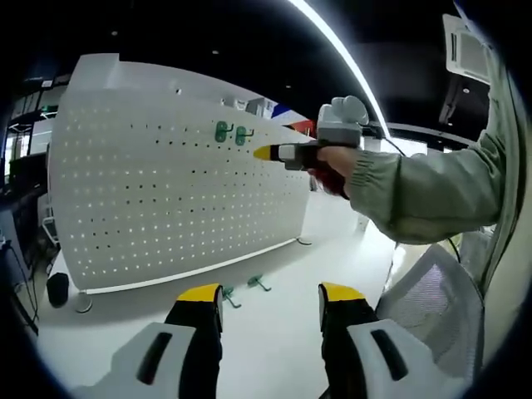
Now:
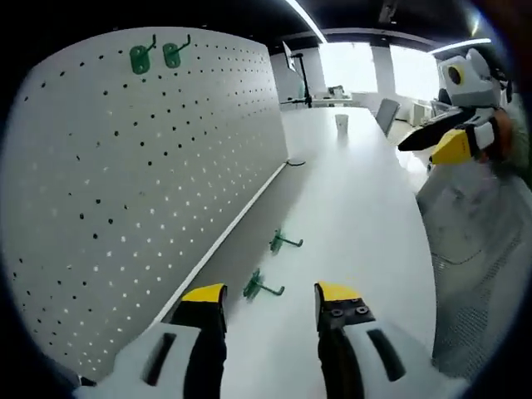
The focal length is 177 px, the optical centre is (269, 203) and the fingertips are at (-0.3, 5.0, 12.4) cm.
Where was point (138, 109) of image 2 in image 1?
[208, 163]
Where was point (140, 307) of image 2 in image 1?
[138, 268]
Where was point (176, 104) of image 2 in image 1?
[232, 170]
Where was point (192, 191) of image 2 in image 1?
[210, 227]
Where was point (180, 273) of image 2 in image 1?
[175, 269]
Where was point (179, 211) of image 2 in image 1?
[195, 234]
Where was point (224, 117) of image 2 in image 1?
[261, 189]
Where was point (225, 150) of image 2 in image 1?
[251, 211]
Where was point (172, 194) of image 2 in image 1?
[196, 222]
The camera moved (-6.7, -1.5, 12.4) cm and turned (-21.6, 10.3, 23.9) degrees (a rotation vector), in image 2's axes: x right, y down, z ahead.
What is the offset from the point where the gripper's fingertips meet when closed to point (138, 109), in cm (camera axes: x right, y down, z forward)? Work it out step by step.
In image 1: (208, 163)
Lens distortion: too large to triangulate
Depth ~ 13.6 cm
Right of the camera ~ -14.8 cm
Down from the camera ~ -10.6 cm
Offset = (right, down, depth) - fingertips = (-14.8, -10.6, 13.6) - (-0.3, 5.0, 12.4) = (-14.5, -15.6, 1.2) cm
Between the fingers? no
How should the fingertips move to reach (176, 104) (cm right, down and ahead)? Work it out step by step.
In image 1: (232, 170)
Lens distortion: too large to triangulate
Depth ~ 18.2 cm
Right of the camera ~ -12.2 cm
Down from the camera ~ -13.1 cm
Offset = (right, down, depth) - fingertips = (-12.2, -13.1, 18.2) - (-0.3, 5.0, 12.4) = (-11.9, -18.1, 5.8) cm
Between the fingers? no
